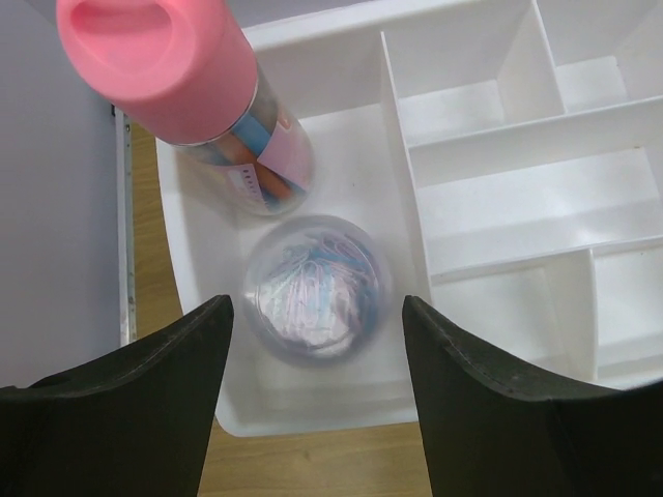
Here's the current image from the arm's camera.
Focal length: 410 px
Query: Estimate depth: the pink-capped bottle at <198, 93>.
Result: 0.105 metres
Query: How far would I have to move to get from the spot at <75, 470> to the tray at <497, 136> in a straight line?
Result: 0.166 metres
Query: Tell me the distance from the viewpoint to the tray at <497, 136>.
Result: 0.161 metres
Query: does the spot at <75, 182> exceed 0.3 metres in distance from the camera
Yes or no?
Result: yes
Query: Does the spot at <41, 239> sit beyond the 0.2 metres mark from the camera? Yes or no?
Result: yes
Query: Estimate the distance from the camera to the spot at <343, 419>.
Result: 0.176 metres
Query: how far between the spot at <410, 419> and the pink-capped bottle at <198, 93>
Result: 0.150 metres
